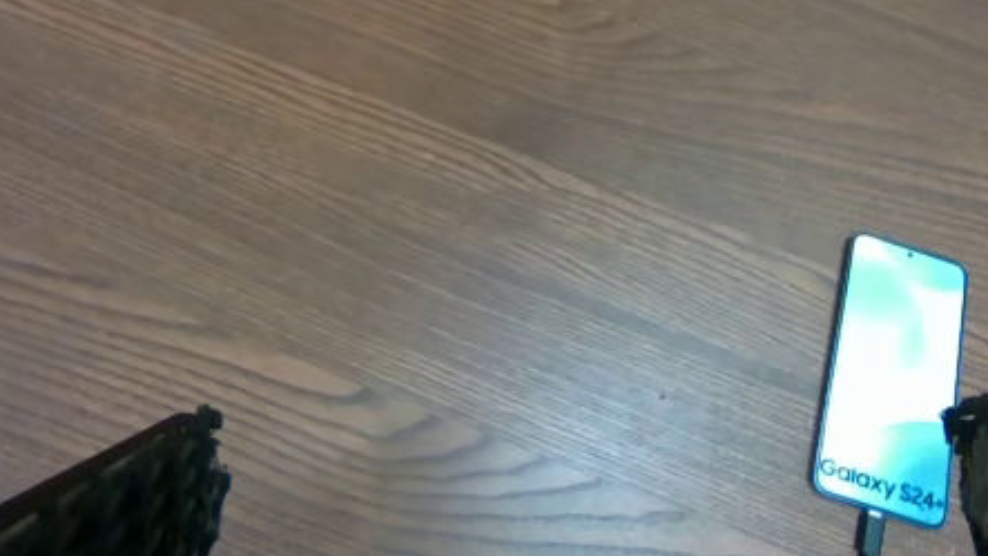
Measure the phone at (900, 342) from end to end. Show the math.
Real span ~ 15.4 cm
Endpoints: (877, 510), (914, 251)
Span in pixels = sqrt((914 - 877)**2 + (510 - 251)**2) = 262 px
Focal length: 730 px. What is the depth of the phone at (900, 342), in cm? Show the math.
Depth = focal length * real span / span in pixels = 730 * 15.4 / 262 = 42.9 cm
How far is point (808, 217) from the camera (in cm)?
45.5
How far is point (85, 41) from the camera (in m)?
0.44
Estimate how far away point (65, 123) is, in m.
0.42
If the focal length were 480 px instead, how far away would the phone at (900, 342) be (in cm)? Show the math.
Depth = focal length * real span / span in pixels = 480 * 15.4 / 262 = 28.2 cm
